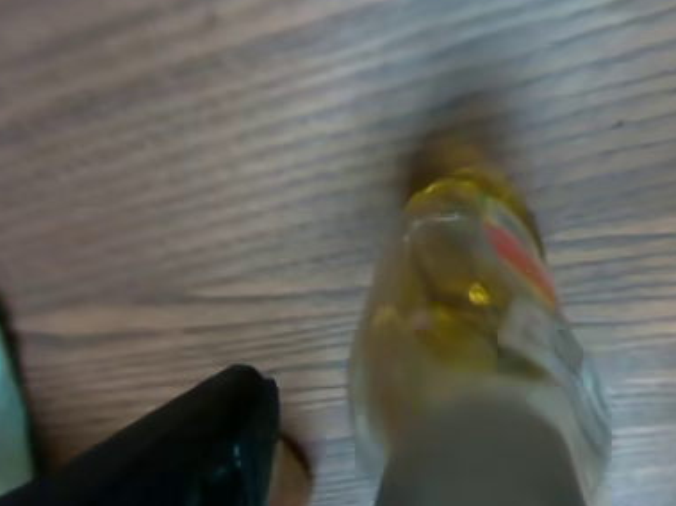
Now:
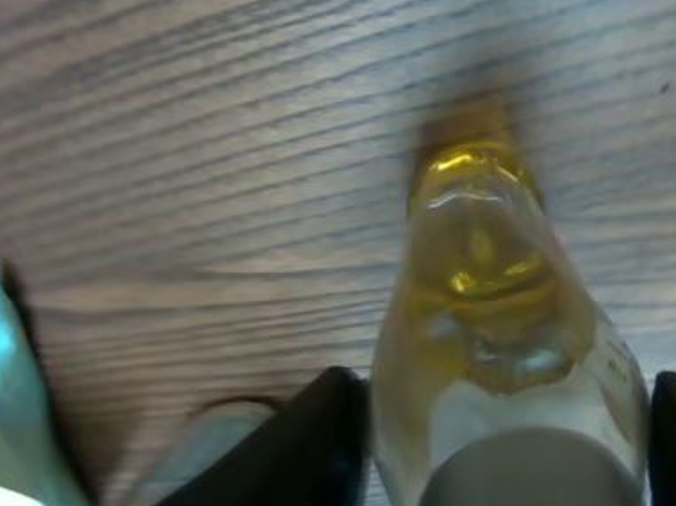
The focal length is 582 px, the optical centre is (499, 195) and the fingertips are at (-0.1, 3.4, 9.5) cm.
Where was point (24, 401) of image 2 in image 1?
[5, 422]
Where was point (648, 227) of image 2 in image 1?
[606, 251]
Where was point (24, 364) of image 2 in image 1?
[7, 386]
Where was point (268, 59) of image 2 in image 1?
[256, 96]
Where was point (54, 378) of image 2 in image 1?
[38, 401]
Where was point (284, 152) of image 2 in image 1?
[269, 182]
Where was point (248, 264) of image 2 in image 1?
[232, 288]
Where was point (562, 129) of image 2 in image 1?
[527, 160]
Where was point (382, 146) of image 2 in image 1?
[362, 176]
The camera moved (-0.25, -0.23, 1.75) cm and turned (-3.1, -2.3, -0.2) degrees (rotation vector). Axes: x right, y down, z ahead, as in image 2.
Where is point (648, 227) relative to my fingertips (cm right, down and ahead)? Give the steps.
In image 1: (606, 251)
Lens distortion: small
With the camera's turn undone = (606, 251) rotated by (3.1, 2.3, 0.2) degrees = (630, 220)
Parallax in x = 630 − 648 = -18 px
Pixels from centre = 630 − 499 = 131 px
Depth = (focal length × move right − pixels from centre × move ahead) ÷ parallax = (582 × (-0.25) − 131 × 1.75) ÷ (-18) = (-145.5 − 229.25) ÷ (-18) = -374.75 ÷ (-18) = 20.8 cm
Right of the camera = (x − centre x) × depth ÷ focal length = (648 − 499) × 20.8 ÷ 582 = 5.3 cm
Down from the camera = (y − centre y) × depth ÷ focal length = (227 − 195) × 20.8 ÷ 582 = 1.1 cm
Offset = (right, down, depth) − fingertips = (5.3, 1.1, 20.8) − (-0.1, 3.4, 9.5) = (5.4, -2.3, 11.3) cm
Between the fingers? no
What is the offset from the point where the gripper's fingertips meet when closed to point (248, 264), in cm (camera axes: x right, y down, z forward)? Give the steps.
In image 1: (232, 288)
Lens distortion: small
With the camera's turn undone = (232, 288) rotated by (3.1, 2.3, 0.2) degrees = (261, 254)
Parallax in x = 261 − 248 = 13 px
Pixels from centre = 261 − 499 = -238 px
Depth = (focal length × move right − pixels from centre × move ahead) ÷ parallax = (582 × (-0.25) − (-238) × 1.75) ÷ 13 = (-145.5 − (-416.5)) ÷ 13 = 271 ÷ 13 = 20.8 cm
Right of the camera = (x − centre x) × depth ÷ focal length = (248 − 499) × 20.8 ÷ 582 = -9.0 cm
Down from the camera = (y − centre y) × depth ÷ focal length = (264 − 195) × 20.8 ÷ 582 = 2.5 cm
Offset = (right, down, depth) − fingertips = (-9.0, 2.5, 20.8) − (-0.1, 3.4, 9.5) = (-8.9, -0.9, 11.3) cm
Between the fingers? no
